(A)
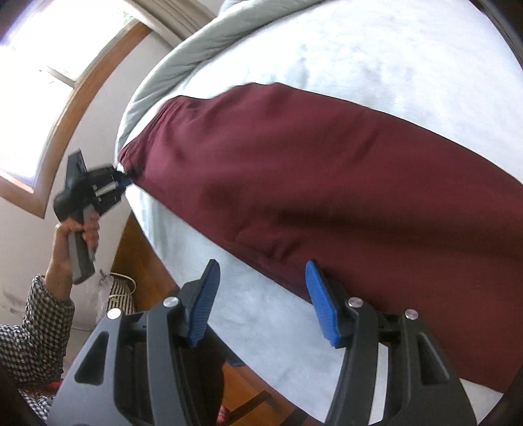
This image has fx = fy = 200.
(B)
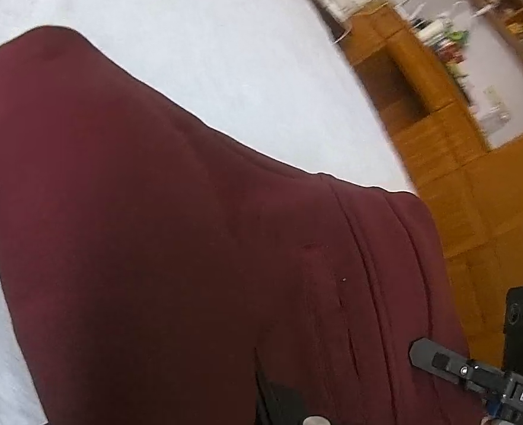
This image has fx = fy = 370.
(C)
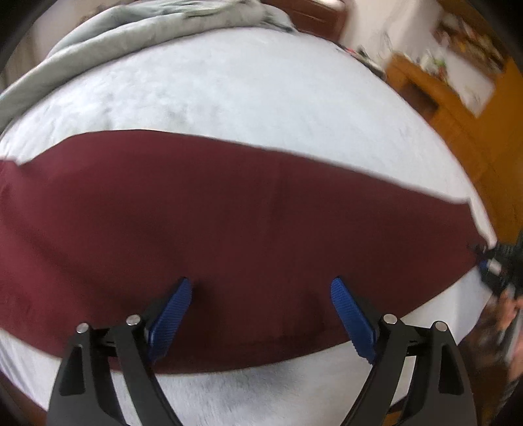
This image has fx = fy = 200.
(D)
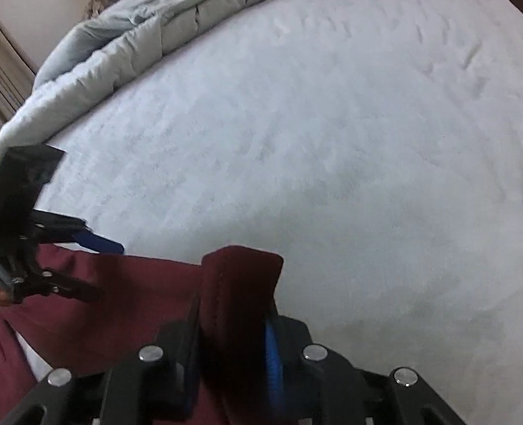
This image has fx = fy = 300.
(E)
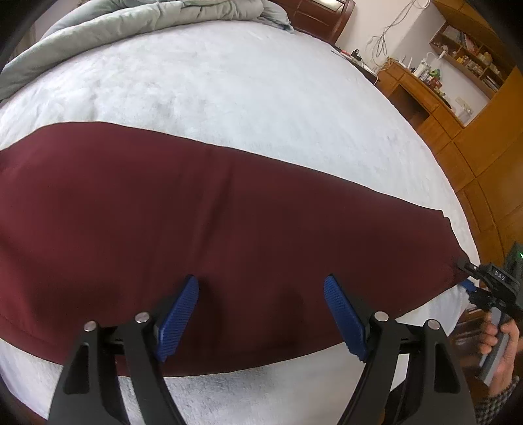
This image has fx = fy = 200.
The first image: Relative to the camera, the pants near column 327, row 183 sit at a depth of fourteen centimetres.
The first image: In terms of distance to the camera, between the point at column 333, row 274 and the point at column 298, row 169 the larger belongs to the point at column 298, row 169.
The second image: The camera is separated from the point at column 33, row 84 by ten centimetres.
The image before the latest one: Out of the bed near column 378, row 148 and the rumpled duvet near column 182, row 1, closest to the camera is the bed.
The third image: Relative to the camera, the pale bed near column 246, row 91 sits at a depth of twenty-seven centimetres.
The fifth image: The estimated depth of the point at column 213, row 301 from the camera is ten centimetres.
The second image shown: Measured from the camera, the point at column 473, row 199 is one hundred fifty-six centimetres away.
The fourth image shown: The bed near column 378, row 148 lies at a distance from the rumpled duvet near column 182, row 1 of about eighty centimetres.
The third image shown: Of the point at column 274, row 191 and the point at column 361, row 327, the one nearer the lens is the point at column 361, row 327.
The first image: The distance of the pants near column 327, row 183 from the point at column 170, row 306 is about thirteen centimetres.
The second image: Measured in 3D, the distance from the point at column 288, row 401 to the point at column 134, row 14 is forty-five centimetres.
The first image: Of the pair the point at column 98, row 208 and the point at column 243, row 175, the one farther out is the point at column 98, row 208.
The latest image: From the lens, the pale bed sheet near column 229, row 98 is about twenty-two centimetres away.
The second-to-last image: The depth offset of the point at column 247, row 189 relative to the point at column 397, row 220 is nine centimetres.
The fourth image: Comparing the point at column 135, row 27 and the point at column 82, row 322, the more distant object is the point at column 135, row 27.
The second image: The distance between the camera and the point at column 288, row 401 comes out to nine centimetres.
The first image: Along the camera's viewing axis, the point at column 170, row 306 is seven centimetres out.
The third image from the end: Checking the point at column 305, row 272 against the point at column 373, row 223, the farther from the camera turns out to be the point at column 373, row 223.
